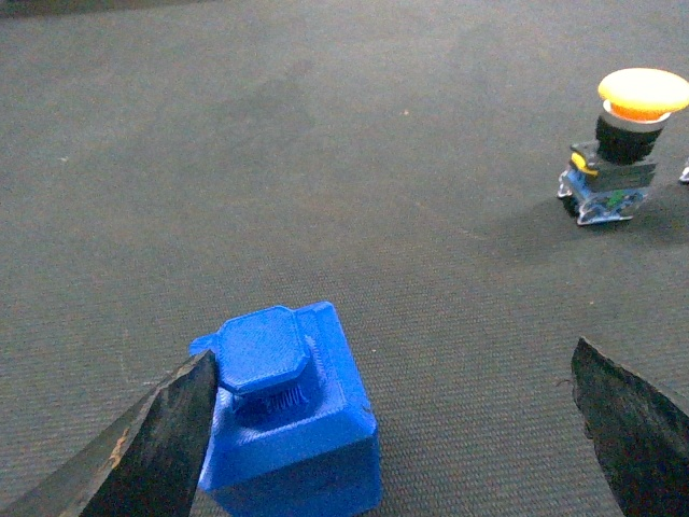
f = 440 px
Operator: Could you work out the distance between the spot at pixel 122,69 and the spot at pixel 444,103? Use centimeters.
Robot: 37.0 centimeters
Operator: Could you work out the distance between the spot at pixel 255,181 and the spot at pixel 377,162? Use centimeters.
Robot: 8.9 centimeters
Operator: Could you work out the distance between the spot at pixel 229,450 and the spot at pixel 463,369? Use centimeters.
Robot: 12.2 centimeters
